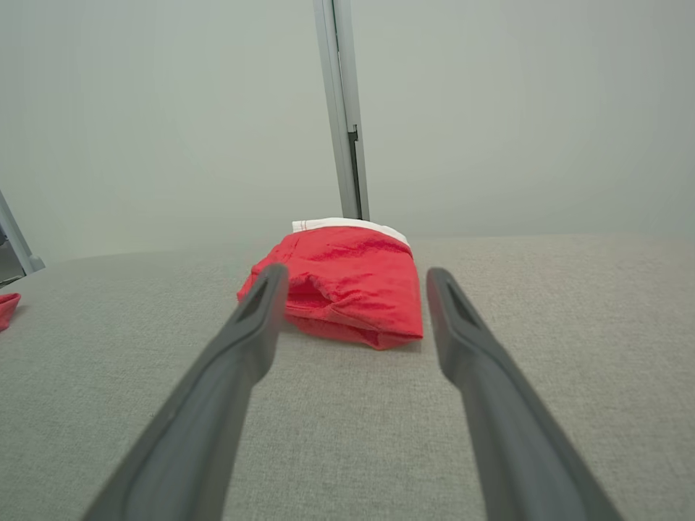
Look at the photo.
Input: camera to the surface at column 625, row 417 longer than camera to the surface at column 71, row 398? Write 1 for yes and 0 for no.
Output: 0
Input: depth from camera for the surface at column 287, row 226
Output: around 87.8 centimetres
Input: how far is it the surface at column 541, row 240 to the surface at column 287, row 226
Output: around 58.7 centimetres
Input: Depth of the surface at column 675, row 209 from the viewer?
Output: around 69.7 centimetres
Input: Which has the larger distance to the camera, the surface at column 17, row 122 or the surface at column 541, row 240?
Output: the surface at column 17, row 122
Input: camera to the surface at column 205, row 50 distance pls
Output: around 72.8 centimetres
Input: How far would I have to move to get from the surface at column 625, row 417 to the surface at column 675, row 209 in a straight line?
Output: around 73.5 centimetres
